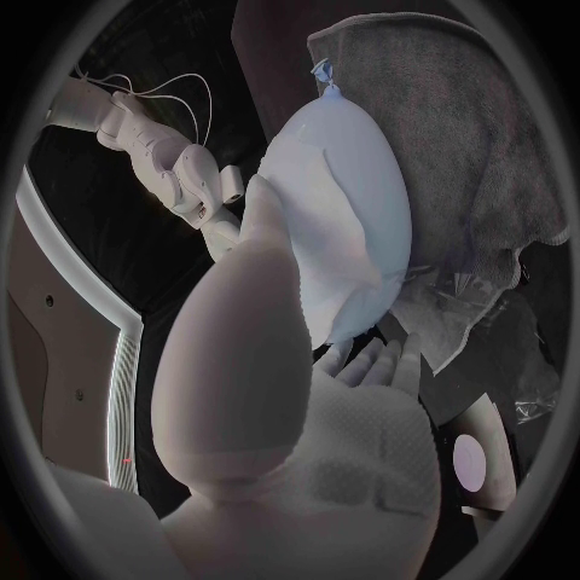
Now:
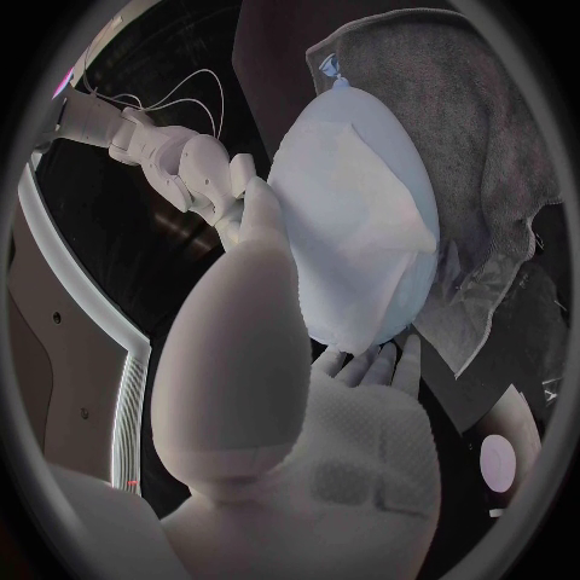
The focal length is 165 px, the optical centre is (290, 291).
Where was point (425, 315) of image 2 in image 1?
[409, 313]
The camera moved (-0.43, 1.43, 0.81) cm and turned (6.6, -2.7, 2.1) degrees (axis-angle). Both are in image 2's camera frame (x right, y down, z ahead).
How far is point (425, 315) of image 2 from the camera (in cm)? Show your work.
In image 1: (409, 313)
Lens distortion: too large to triangulate
Depth by eye: about 17.9 cm
